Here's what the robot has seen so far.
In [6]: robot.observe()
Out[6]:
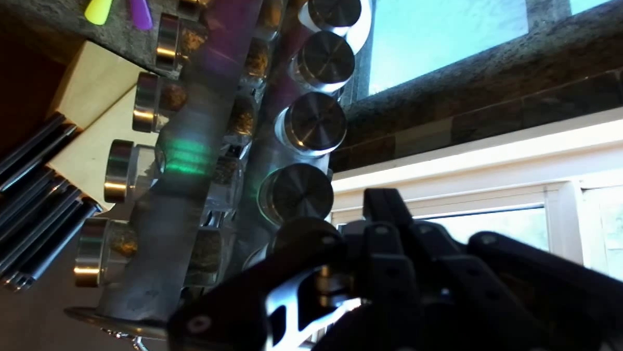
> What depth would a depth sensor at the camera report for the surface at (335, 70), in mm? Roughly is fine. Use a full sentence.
From where the picture was taken, the surface at (335, 70) is about 297 mm away.
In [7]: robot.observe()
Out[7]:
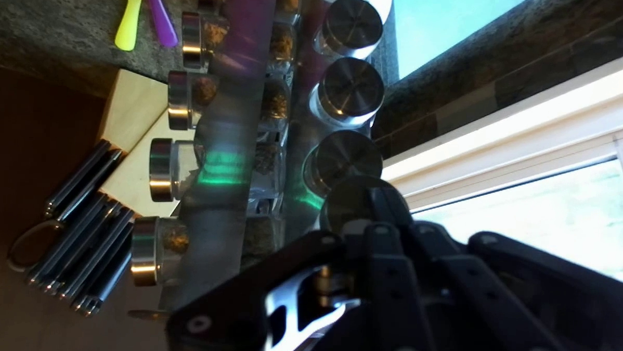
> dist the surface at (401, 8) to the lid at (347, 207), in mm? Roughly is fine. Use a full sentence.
distance from the surface at (401, 8) to the lid at (347, 207) is roughly 347 mm
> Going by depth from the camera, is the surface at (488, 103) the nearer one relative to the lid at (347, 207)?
No
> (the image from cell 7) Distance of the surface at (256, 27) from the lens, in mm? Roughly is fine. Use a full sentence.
Along the camera's viewing axis, the surface at (256, 27) is 300 mm out.
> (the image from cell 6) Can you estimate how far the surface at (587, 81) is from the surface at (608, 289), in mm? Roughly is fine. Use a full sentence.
The Euclidean distance from the surface at (608, 289) to the surface at (587, 81) measures 459 mm.
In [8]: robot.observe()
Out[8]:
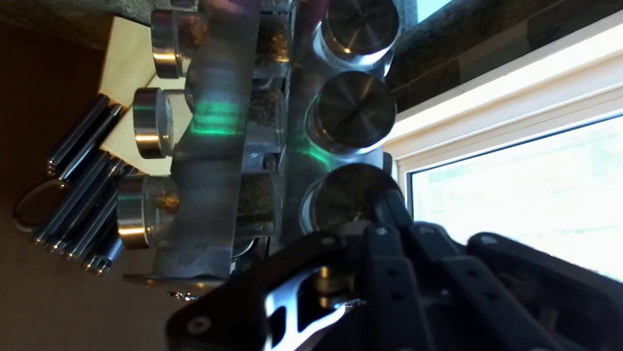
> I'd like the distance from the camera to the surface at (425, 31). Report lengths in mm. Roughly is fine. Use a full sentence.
The range from the camera to the surface at (425, 31) is 529 mm.
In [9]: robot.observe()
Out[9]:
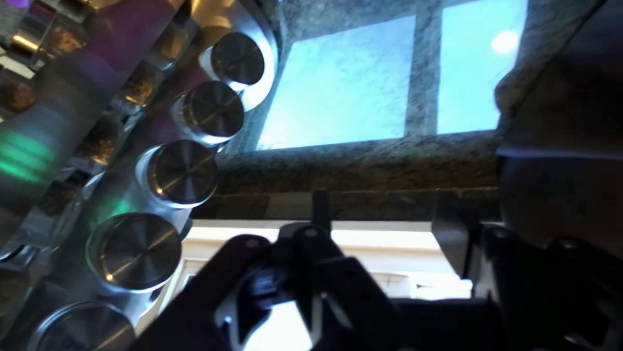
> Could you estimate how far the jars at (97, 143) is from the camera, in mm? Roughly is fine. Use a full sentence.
The jars at (97, 143) appear at a camera distance of 269 mm.
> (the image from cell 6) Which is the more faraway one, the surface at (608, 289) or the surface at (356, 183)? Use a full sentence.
Of the surface at (608, 289) and the surface at (356, 183), the one farther from the camera is the surface at (356, 183).
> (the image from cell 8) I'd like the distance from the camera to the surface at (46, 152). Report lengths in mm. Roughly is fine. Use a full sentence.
The surface at (46, 152) has a depth from the camera of 522 mm.
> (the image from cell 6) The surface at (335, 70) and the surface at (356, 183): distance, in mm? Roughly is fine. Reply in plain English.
Straight-line distance, the surface at (335, 70) to the surface at (356, 183): 402 mm.
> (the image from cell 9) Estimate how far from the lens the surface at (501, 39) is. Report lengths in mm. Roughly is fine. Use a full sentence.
The surface at (501, 39) has a depth from the camera of 330 mm.
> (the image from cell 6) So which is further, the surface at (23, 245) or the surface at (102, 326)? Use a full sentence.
Comparing the surface at (23, 245) with the surface at (102, 326), the object at greater depth is the surface at (23, 245).
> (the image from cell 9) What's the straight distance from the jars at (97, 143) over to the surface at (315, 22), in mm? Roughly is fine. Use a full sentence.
distance from the jars at (97, 143) to the surface at (315, 22) is roughly 213 mm
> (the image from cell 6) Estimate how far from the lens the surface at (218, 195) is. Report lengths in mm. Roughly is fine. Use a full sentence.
Along the camera's viewing axis, the surface at (218, 195) is 301 mm out.
